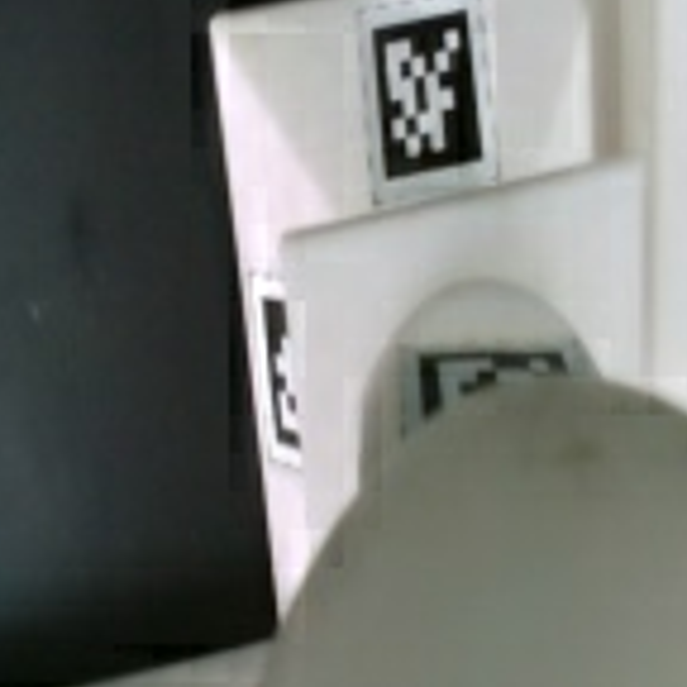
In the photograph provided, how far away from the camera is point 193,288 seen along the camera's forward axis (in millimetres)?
179

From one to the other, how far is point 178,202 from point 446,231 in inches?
3.24

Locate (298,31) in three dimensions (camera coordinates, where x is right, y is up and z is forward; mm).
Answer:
(-9, 36, 159)

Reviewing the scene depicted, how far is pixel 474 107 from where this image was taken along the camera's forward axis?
0.152 m

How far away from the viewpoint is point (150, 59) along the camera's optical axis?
0.559 feet

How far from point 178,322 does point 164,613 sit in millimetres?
43

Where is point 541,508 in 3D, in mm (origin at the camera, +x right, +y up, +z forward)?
(18, -8, 66)

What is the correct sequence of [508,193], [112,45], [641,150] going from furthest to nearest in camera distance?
[112,45]
[641,150]
[508,193]

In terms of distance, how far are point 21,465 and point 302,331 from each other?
0.100 meters

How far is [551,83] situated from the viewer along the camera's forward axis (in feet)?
0.505

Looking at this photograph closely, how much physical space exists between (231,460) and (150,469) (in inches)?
0.75

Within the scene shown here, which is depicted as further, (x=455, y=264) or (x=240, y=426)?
(x=240, y=426)

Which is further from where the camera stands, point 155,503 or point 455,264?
point 155,503

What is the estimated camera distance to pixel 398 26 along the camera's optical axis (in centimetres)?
15.7

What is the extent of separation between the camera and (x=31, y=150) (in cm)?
17.4

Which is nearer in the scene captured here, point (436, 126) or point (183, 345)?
point (436, 126)

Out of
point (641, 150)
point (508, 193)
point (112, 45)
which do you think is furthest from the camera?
point (112, 45)

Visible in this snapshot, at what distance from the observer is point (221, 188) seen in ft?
0.575

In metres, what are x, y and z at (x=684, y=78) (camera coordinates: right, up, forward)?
(0.066, 0.029, 0.141)

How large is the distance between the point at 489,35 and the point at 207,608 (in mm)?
104

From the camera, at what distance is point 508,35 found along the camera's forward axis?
155 millimetres

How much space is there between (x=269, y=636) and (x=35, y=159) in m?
0.083

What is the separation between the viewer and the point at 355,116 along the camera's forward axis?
0.506 ft
